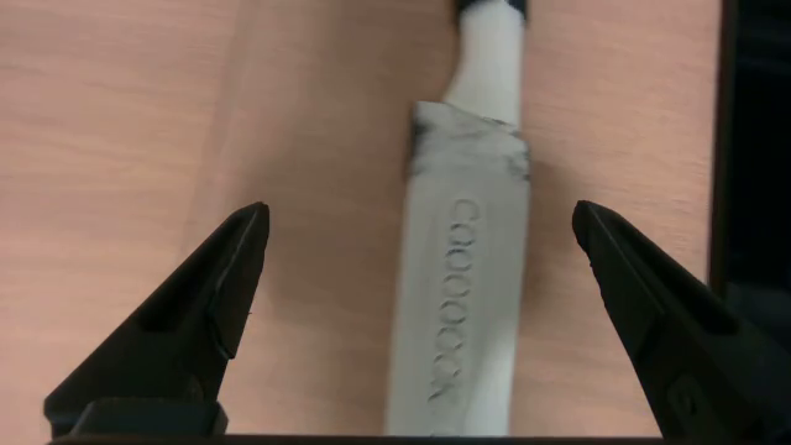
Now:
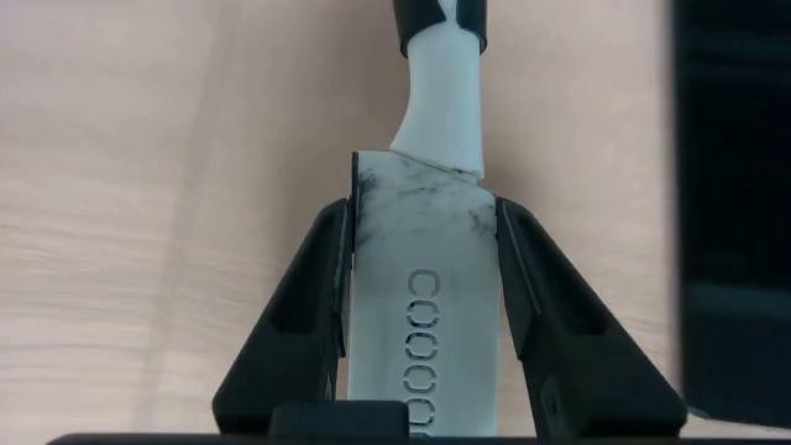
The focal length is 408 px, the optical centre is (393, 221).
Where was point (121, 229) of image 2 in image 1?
[138, 143]
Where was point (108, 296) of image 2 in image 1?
[122, 212]
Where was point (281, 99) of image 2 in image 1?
[313, 18]
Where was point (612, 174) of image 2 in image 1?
[657, 122]
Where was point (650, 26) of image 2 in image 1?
out of view
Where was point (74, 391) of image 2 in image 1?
[85, 307]
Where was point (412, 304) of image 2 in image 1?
[453, 226]
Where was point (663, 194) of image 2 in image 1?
[709, 146]
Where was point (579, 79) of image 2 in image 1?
[629, 21]
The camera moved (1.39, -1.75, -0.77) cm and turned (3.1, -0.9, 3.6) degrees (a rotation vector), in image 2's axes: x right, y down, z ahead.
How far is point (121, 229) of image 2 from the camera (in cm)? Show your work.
Same point in image 1: (138, 143)
Lens distortion: small
With the camera's turn undone = (138, 143) rotated by (-3.1, 0.9, -3.6) degrees = (145, 182)
Shift in y = 182 - 229 = -47 px
Pixels from centre = 182 - 221 = -39 px
Depth = (focal length · move down - pixels from centre · move ahead) / shift = (408 · (-1.75) - (-39) · (-0.77)) / (-47) = (-714 - 30.03) / (-47) = -744.03 / (-47) = 15.8 cm
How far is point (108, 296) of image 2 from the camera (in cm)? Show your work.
Same point in image 1: (122, 212)
Lens distortion: small
With the camera's turn undone = (122, 212) rotated by (-3.1, 0.9, -3.6) degrees = (131, 251)
Shift in y = 251 - 296 = -45 px
Pixels from centre = 251 - 221 = 30 px
Depth = (focal length · move down - pixels from centre · move ahead) / shift = (408 · (-1.75) - 30 · (-0.77)) / (-45) = (-714 - (-23.1)) / (-45) = -690.9 / (-45) = 15.4 cm
